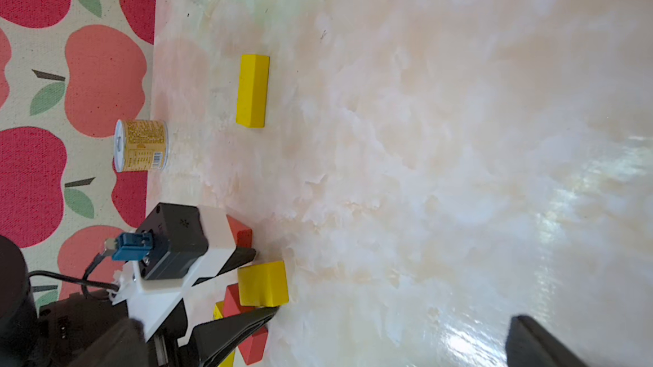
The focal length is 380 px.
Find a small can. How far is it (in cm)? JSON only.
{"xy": [140, 135], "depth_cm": 57.1}
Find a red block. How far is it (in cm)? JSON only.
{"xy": [252, 349], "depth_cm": 32.5}
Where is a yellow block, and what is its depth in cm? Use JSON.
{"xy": [256, 62], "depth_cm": 33.5}
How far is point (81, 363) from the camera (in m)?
0.077
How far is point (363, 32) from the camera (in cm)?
24.2
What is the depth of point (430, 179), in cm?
19.7
